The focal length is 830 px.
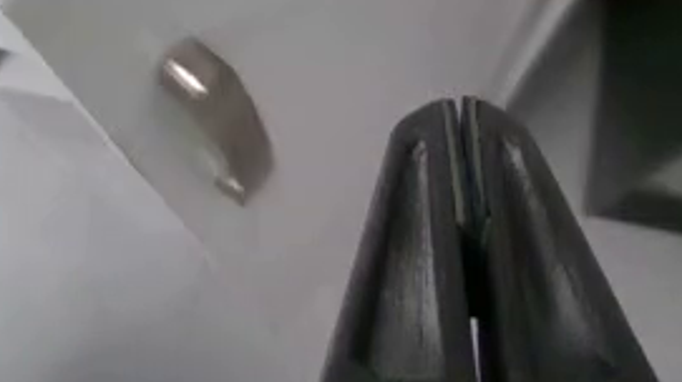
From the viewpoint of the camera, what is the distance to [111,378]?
877 millimetres

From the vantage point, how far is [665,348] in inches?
36.33

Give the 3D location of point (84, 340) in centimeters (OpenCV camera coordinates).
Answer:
(-26.5, 15.6, 88.2)

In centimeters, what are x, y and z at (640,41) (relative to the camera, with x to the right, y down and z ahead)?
(32.3, -16.1, 85.9)

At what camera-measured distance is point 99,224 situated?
877mm

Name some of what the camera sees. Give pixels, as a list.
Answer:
- door handle (210, 121)

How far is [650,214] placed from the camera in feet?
2.94

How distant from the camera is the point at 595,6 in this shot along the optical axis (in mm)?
1028

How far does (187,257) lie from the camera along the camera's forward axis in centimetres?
89.9

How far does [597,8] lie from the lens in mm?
1027

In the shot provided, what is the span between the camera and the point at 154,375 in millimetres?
880

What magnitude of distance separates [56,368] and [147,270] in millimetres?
136
